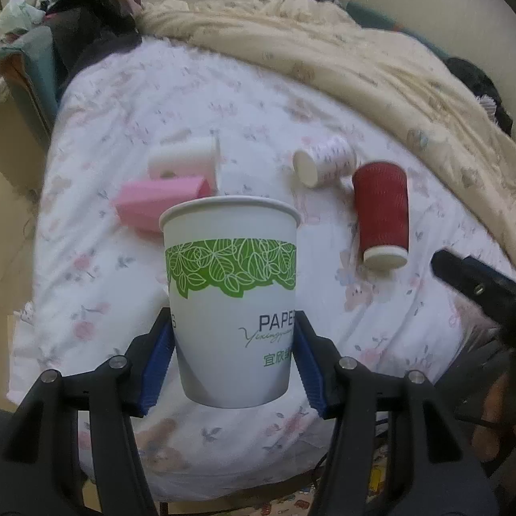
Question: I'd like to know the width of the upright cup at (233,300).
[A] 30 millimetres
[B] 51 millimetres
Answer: [B] 51 millimetres

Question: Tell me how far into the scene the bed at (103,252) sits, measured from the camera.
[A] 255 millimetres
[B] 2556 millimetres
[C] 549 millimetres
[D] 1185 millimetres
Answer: [A] 255 millimetres

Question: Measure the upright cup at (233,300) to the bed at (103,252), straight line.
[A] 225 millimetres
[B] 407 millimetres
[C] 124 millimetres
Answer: [A] 225 millimetres

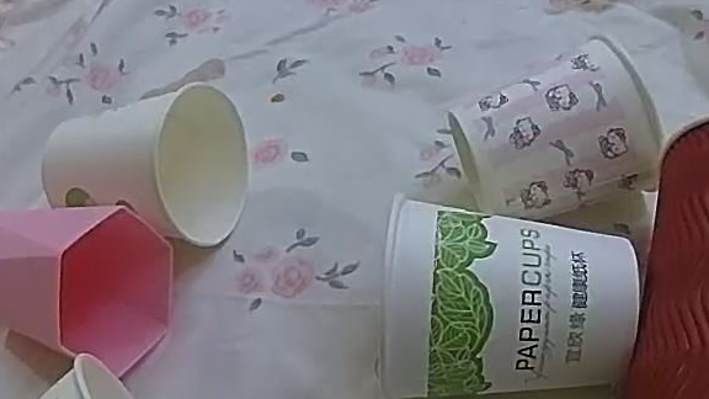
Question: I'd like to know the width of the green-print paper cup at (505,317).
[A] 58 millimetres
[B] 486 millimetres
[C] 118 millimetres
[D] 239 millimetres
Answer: [A] 58 millimetres

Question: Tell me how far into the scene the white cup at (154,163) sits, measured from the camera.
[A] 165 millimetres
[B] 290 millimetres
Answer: [B] 290 millimetres

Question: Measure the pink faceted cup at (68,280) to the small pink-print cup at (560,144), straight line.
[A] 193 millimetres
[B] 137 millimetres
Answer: [A] 193 millimetres

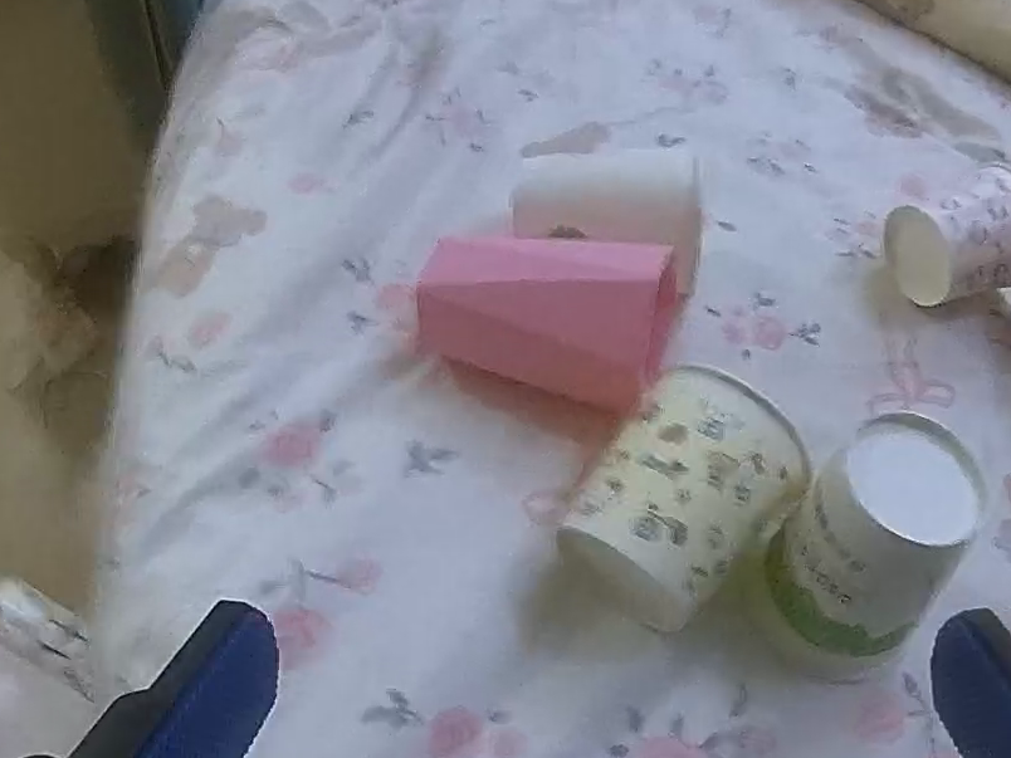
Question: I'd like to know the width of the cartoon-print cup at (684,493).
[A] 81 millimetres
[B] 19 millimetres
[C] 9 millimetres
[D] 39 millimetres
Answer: [A] 81 millimetres

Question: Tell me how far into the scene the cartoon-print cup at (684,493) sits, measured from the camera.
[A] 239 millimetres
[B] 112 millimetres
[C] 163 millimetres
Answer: [A] 239 millimetres

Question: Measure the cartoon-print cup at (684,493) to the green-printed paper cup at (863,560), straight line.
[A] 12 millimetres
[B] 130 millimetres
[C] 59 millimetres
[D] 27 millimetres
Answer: [C] 59 millimetres

